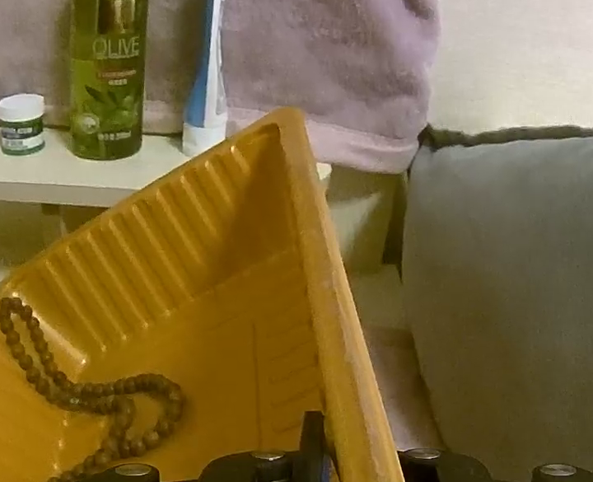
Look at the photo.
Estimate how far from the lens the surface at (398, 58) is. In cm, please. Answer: About 38.2 centimeters from the camera.
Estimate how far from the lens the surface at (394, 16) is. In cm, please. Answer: About 37.0 centimeters from the camera.
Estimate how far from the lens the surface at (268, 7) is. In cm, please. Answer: About 36.8 centimeters from the camera.
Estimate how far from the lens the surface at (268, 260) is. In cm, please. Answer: About 28.7 centimeters from the camera.
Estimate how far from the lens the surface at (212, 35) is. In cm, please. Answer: About 33.9 centimeters from the camera.
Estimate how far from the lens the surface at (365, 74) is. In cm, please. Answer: About 39.0 centimeters from the camera.
